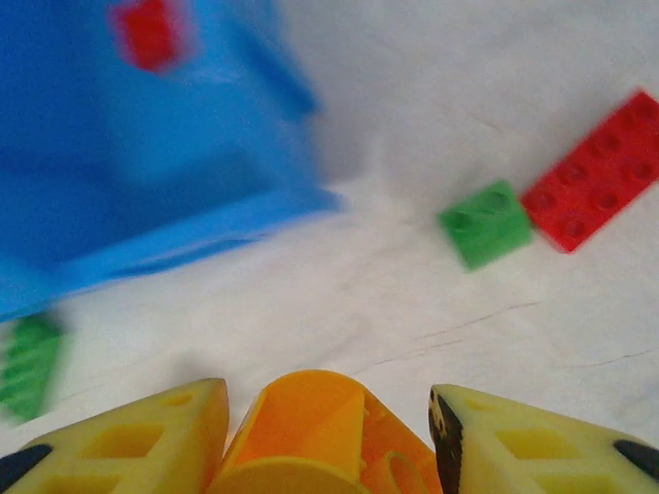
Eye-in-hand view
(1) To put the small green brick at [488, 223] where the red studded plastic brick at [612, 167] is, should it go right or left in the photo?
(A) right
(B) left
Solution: (A) right
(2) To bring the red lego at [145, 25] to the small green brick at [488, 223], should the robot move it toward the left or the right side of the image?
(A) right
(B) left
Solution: (A) right
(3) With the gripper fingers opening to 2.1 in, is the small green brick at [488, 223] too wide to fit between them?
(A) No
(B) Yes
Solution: (A) No
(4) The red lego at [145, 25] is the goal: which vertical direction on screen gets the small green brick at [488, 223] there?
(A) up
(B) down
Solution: (A) up
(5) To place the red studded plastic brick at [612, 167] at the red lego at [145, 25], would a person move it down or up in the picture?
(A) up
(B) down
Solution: (A) up
